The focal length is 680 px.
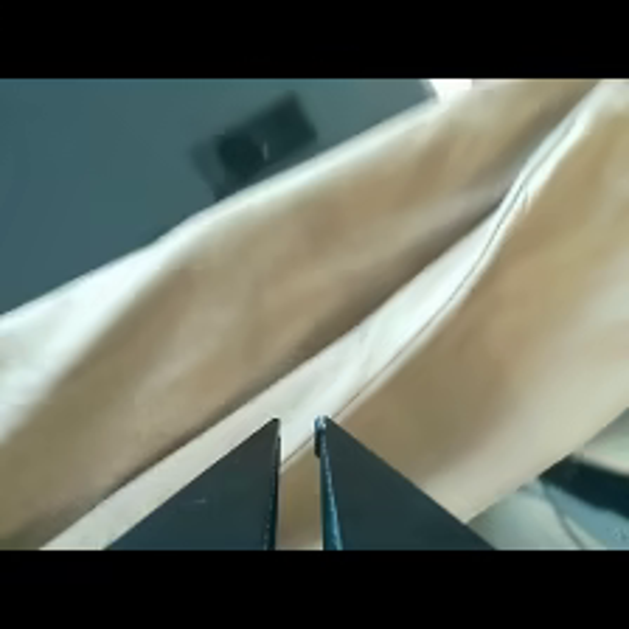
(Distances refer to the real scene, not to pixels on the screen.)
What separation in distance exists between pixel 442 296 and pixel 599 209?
0.300 feet

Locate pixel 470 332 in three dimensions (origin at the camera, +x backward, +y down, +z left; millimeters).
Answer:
(-259, 2, -68)

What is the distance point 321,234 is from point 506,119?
3.55 inches

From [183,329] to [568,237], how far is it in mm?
162

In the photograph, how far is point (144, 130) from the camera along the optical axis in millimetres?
231

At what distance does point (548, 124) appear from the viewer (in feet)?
0.884

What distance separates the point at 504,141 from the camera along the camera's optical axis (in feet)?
0.863

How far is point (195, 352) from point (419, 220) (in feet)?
0.320

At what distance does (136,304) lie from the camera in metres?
0.216

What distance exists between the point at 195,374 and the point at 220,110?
0.095 m

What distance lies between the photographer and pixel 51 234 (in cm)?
21.8

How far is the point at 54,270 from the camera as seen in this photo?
21.8cm

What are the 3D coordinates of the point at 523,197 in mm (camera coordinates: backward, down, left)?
(-260, -50, -88)

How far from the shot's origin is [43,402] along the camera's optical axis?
8.28 inches

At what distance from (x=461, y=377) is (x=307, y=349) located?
0.209ft

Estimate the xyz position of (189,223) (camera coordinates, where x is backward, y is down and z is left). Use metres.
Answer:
(-0.226, -0.035, 0.035)

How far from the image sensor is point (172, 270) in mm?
220

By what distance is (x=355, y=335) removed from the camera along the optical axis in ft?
0.786
